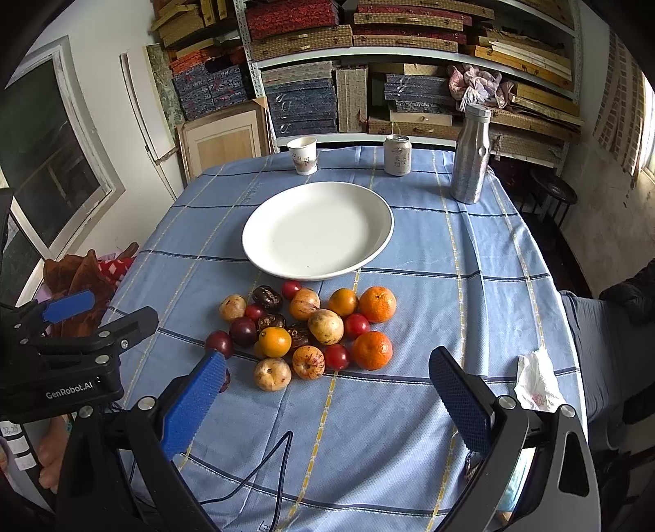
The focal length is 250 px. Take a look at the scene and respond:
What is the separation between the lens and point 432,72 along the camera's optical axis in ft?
3.075

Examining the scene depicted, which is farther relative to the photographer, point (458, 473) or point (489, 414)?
point (458, 473)

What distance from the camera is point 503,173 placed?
1232 millimetres

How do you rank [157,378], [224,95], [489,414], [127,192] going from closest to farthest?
[489,414]
[157,378]
[127,192]
[224,95]

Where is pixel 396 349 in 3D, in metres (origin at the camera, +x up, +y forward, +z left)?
(-0.088, 0.298, -0.084)

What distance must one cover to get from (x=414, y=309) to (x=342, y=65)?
1414mm

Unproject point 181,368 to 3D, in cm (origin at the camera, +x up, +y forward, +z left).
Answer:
(-13.2, 31.0, 21.9)

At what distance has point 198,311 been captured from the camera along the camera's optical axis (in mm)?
372

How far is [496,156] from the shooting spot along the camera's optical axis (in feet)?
3.445

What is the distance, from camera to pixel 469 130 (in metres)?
0.358

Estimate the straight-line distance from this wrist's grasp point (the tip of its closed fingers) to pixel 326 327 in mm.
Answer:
161

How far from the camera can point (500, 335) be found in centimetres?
28.3

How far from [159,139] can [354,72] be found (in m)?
1.241

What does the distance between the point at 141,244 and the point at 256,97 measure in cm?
110.2

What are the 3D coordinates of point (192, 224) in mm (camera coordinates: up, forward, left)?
(128, 526, 325)

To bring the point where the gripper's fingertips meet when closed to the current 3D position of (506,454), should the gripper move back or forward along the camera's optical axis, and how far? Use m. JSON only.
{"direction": "back", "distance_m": 0.087}

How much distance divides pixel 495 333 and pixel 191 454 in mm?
435

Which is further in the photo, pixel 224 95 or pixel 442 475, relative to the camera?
pixel 224 95

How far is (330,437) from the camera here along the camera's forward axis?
0.791ft

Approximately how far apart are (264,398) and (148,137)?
5.398 feet

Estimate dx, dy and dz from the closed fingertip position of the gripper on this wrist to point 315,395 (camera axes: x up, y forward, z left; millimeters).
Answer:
(-101, 146, 18)

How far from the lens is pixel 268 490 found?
0.202 m

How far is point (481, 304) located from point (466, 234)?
0.506ft

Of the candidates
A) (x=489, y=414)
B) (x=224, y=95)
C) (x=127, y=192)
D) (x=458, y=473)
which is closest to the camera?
(x=489, y=414)

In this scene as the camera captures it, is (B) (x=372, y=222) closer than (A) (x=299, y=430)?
No

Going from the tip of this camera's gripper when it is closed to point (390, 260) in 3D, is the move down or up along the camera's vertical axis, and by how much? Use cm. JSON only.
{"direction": "up", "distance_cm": 6.5}

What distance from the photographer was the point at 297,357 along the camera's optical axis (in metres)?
0.277
